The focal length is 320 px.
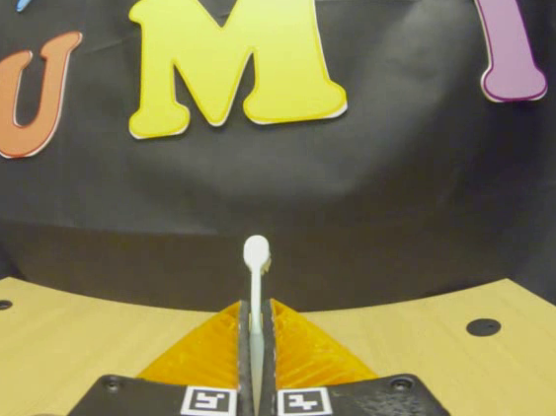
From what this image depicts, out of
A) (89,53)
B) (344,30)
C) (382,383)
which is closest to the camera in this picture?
(382,383)

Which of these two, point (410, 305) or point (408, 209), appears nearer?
point (408, 209)

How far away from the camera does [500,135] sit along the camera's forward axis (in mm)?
393

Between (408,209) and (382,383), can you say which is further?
(408,209)

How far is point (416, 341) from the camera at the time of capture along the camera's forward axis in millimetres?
401

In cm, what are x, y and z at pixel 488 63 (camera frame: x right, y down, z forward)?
(33.0, -23.3, 35.4)

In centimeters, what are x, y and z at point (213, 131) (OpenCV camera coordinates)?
(-9.7, -13.0, 45.6)

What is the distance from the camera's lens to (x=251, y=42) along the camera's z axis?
1.379ft

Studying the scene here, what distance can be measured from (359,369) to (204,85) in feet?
1.55

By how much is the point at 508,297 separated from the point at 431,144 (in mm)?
364

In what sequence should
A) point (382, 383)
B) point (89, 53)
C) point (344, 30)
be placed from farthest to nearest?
point (89, 53) > point (344, 30) > point (382, 383)

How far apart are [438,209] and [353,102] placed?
0.749ft

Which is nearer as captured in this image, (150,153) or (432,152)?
(432,152)

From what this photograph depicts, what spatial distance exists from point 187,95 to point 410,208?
1.312 ft

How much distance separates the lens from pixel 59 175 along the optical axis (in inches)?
19.78

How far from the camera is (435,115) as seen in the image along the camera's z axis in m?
0.40

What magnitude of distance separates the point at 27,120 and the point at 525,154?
97.8cm

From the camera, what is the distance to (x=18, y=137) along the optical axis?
50.5cm

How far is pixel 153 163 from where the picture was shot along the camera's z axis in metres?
0.48

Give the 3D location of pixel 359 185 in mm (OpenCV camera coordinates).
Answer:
(117, -34, 439)

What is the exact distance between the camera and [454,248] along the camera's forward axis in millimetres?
471

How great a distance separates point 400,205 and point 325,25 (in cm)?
33.1

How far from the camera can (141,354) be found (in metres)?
0.40
